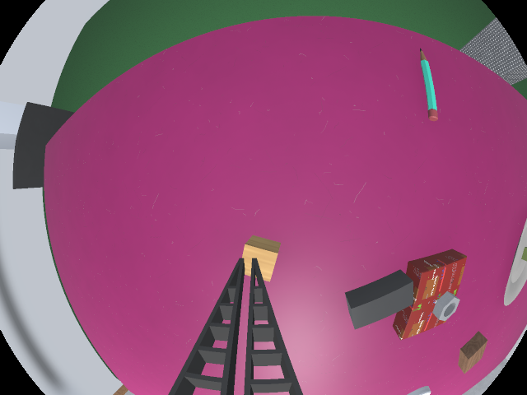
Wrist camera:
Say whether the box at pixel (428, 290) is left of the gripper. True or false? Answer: False
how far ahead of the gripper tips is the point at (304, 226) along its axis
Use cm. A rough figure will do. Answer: 3
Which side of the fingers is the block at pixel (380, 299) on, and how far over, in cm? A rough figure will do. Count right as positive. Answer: 10
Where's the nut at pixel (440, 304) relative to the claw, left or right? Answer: right
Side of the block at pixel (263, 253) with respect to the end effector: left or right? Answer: right
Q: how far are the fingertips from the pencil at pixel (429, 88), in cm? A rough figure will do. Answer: 23
